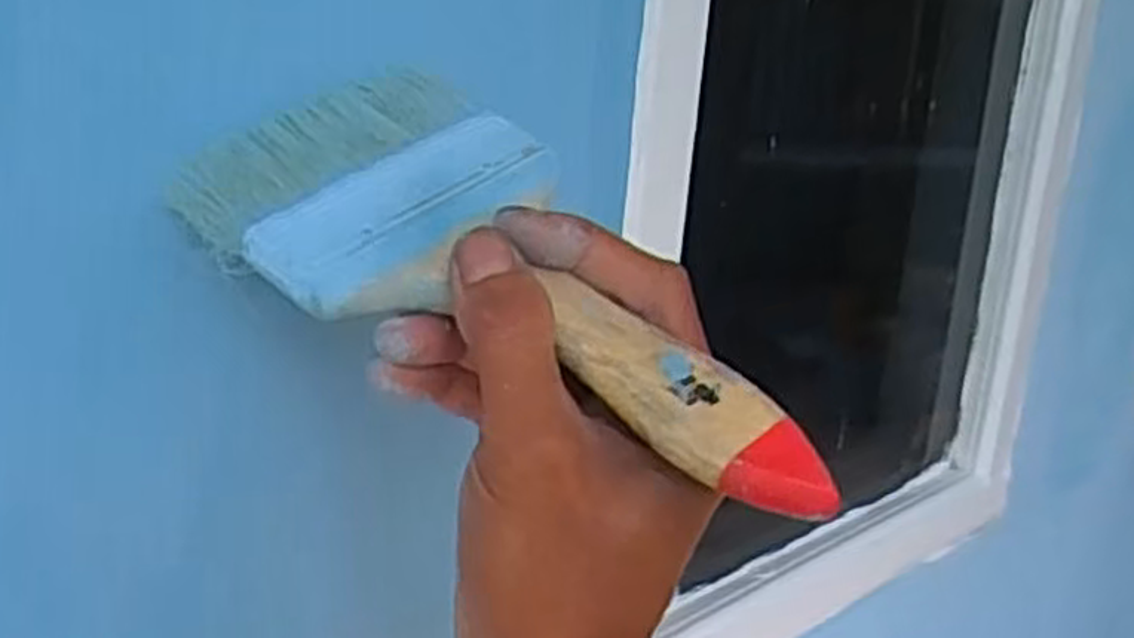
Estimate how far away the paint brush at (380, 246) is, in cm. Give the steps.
Opposite edges: (167, 191), (838, 487)
True span across the view ~ 19.9 cm
Span in the image = sqrt((838 - 167)**2 + (487 - 191)**2) = 733 px
Focal length ~ 1100 px
Depth = focal length * true span / span in the image = 1100 * 19.9 / 733 = 29.9 cm
